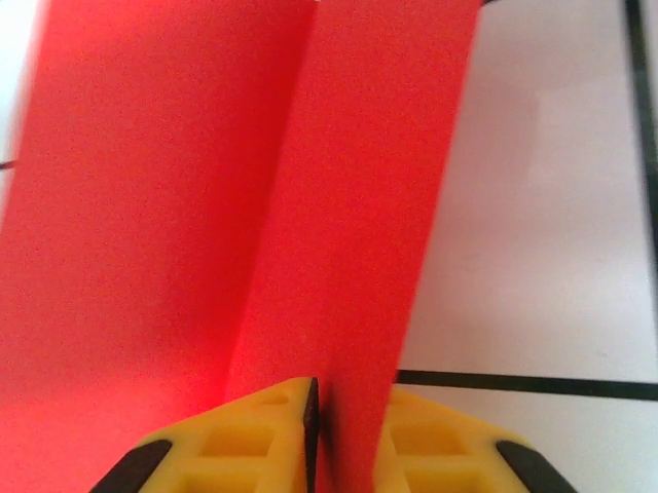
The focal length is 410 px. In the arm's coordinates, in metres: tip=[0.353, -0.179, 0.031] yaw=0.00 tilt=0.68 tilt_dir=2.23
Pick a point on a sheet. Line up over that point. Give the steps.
Sheet: pixel (206, 205)
Where the gripper would land: (373, 372)
Gap right in the image: about -0.062 m
Gap up in the image: about 0.052 m
Image right, in the arm's axes = (cos(yaw), sin(yaw)) = (cos(0.00), sin(0.00)) = (1.000, 0.000)
Image up, in the arm's axes = (-sin(yaw), cos(yaw)) = (0.000, 1.000)
Move = gap right * image right + gap up * image up = -0.062 * (1.000, 0.000) + 0.052 * (0.000, 1.000) = (-0.062, 0.052) m
Goal = tip + move = (0.353, -0.179) + (-0.062, 0.052) = (0.291, -0.127) m
Distance to move = sqrt((-0.062)^2 + 0.052^2) = 0.081 m
Lined up before moving (within 0.02 m)? 0.081 >= 0.02, so no
